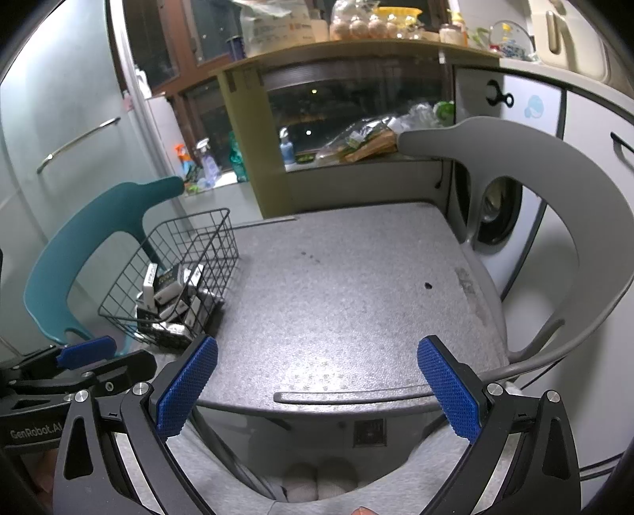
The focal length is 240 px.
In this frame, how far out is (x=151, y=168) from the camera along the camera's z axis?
0.95m

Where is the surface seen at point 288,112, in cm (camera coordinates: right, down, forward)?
(-13.7, -73.9, 100.1)

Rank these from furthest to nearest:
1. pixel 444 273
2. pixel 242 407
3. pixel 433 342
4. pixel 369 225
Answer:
1. pixel 369 225
2. pixel 444 273
3. pixel 242 407
4. pixel 433 342

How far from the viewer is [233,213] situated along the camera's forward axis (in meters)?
1.19

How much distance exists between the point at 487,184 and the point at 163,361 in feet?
2.33

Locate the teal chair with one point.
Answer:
[91,245]

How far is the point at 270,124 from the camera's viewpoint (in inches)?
32.65

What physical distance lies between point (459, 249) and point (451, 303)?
0.449ft

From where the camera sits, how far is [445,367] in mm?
82

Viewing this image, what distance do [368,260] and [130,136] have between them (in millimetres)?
1177

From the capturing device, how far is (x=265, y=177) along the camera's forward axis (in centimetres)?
76.3

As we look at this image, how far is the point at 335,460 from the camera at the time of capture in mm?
544

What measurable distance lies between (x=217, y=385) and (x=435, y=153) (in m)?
0.59

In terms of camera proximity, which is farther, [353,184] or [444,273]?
[353,184]

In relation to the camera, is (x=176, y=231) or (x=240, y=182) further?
(x=176, y=231)

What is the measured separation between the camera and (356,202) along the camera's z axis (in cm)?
111.7

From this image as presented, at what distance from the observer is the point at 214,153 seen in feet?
3.74

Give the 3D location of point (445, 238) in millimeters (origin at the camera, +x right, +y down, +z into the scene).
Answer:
(265, -58, 449)
